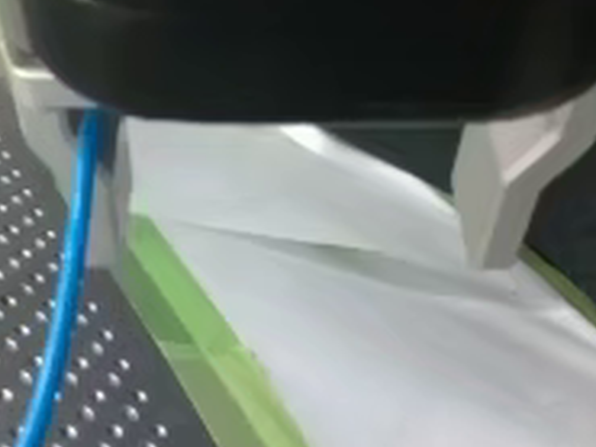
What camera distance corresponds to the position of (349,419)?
0.464 metres

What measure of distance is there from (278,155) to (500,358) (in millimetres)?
274

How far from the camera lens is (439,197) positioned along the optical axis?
878 millimetres

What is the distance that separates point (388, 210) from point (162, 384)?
0.393 m

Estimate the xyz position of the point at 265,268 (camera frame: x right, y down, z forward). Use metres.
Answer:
(-0.019, 0.026, 0.568)

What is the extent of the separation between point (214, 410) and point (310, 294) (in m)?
0.160

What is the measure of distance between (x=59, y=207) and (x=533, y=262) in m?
0.441

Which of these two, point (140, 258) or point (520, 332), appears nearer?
point (140, 258)

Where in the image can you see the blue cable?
(62, 326)

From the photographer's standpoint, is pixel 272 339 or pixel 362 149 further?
pixel 362 149

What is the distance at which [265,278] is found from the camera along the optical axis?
0.556 m

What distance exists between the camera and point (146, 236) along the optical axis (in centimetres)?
52.8

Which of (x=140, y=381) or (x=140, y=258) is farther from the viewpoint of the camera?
(x=140, y=258)

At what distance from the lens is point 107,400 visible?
388mm

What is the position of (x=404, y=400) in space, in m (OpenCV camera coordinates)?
(0.054, 0.090, 0.506)

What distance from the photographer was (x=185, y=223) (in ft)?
1.860

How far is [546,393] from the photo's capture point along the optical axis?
60.1cm

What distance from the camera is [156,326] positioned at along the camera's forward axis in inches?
17.82
